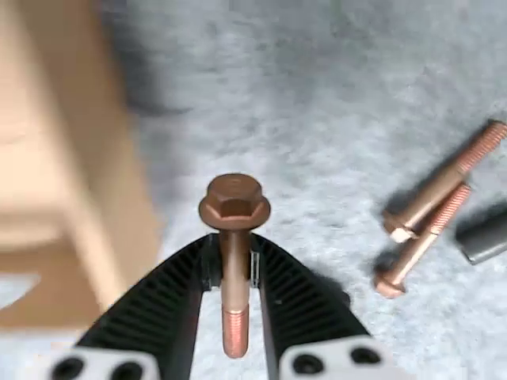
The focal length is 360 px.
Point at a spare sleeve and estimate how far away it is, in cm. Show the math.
Location: (482, 235)
Edge pixels: (480, 224), (495, 256)
Apparent span = sqrt((495 - 480)^2 + (256 - 224)^2) = 35 px
Real span ≈ 2.0 cm
Depth = focal length * real span / apparent span = 360 * 2.0 / 35 = 20.6 cm
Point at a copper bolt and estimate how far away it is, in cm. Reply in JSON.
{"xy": [234, 208], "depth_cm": 10.7}
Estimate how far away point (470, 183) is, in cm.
18.8
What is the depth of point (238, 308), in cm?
12.9
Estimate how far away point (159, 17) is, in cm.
17.3
